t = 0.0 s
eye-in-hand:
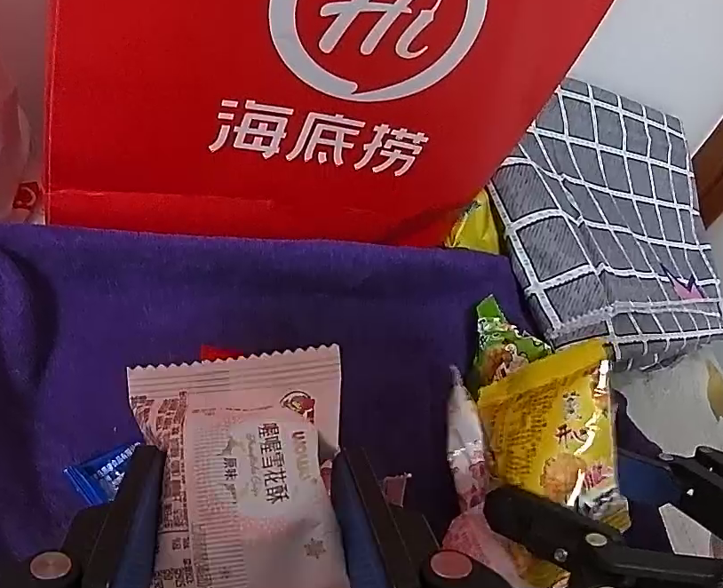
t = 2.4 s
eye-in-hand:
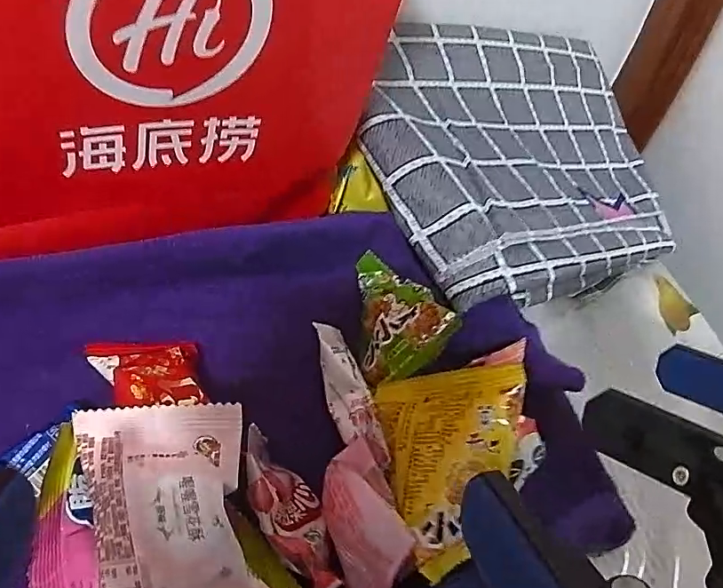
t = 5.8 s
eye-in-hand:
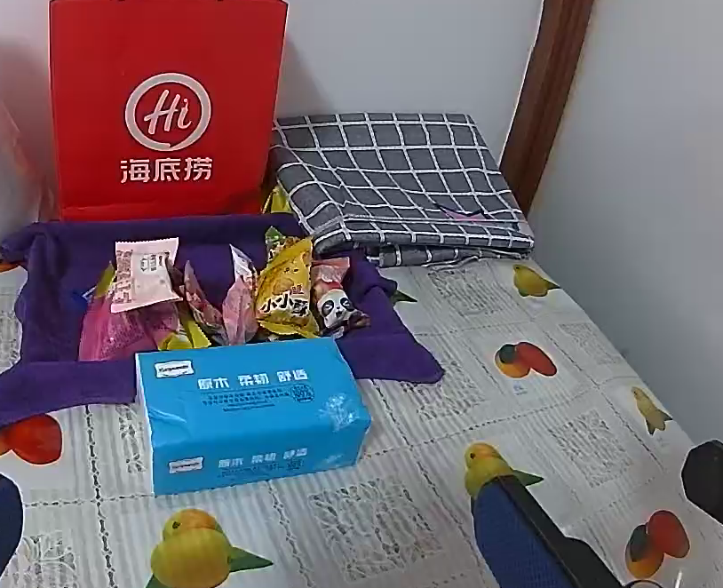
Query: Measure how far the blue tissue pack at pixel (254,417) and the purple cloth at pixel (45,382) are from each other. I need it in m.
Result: approx. 0.166 meters
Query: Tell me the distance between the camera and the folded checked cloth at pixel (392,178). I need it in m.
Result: approx. 0.703 meters
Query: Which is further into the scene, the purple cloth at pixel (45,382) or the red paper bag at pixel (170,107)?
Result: the red paper bag
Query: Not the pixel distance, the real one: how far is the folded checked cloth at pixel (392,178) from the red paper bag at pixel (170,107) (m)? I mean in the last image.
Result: approx. 0.312 meters
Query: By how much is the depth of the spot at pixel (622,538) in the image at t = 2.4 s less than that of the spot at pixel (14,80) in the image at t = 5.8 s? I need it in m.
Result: 0.209 meters
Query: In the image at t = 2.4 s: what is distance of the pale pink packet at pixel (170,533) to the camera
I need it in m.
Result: approx. 0.137 meters
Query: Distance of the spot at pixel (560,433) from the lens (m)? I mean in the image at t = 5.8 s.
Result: approx. 0.496 meters
